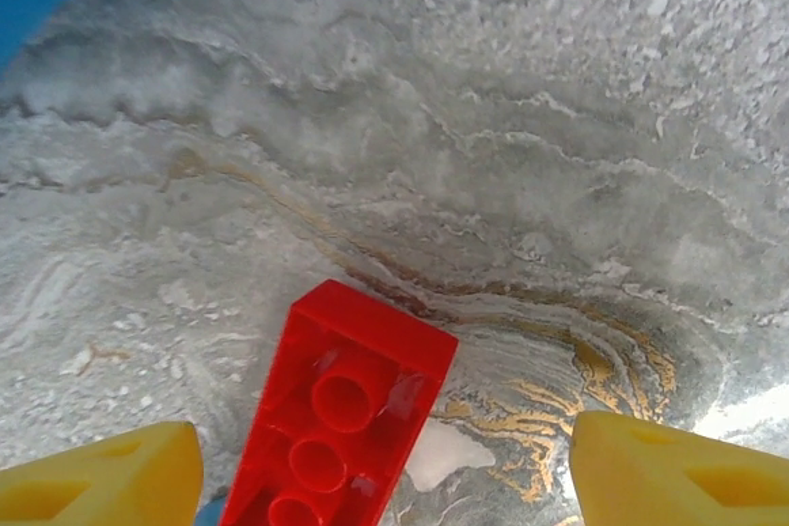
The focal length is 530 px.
[request] how far is the upturned red brick near <336, 424> in front of gripper along the direction its pointing
Report lengths in centimeters.
[reply] 1.0 cm.
[request] What's the horizontal offset of the upturned red brick near <336, 424> from the tool tip in this view, in centimeters?
[reply] Left by 1.0 cm.
